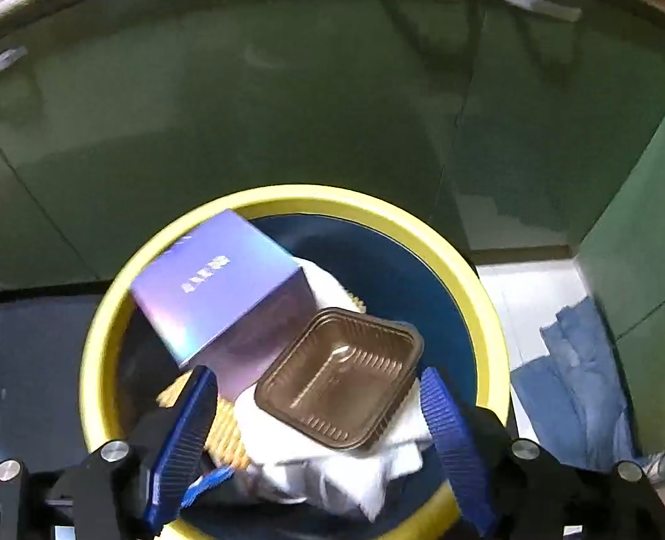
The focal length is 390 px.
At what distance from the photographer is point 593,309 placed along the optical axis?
0.919 metres

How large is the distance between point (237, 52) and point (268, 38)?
0.046 meters

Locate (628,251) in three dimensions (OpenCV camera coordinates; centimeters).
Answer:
(74.4, -5.2, 76.9)

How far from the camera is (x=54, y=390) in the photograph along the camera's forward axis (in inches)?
31.23

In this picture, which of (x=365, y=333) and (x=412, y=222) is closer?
(x=365, y=333)

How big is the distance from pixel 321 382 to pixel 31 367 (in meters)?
1.056

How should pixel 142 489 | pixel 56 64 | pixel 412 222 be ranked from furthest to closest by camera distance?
pixel 56 64, pixel 412 222, pixel 142 489

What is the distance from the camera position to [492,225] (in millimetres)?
860

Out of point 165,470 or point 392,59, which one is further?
point 392,59

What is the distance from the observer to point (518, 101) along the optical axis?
21.64 inches

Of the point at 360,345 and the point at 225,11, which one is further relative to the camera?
the point at 225,11

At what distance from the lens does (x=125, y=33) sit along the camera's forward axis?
1.267 feet

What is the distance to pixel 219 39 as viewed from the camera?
0.427 metres

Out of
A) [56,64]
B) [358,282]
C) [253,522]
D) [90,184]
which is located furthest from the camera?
[90,184]

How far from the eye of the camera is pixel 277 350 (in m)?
0.213

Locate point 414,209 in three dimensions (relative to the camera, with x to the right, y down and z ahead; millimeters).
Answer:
(170, -125, 786)

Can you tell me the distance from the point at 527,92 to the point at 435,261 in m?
0.488

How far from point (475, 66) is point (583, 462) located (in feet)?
2.949

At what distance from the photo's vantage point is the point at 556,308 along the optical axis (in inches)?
38.17

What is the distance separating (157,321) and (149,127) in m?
0.461

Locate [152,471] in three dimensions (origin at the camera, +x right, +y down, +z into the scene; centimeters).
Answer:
(-3.7, 4.2, 6.6)

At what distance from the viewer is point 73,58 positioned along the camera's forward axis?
0.394 metres

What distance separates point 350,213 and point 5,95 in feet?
1.938
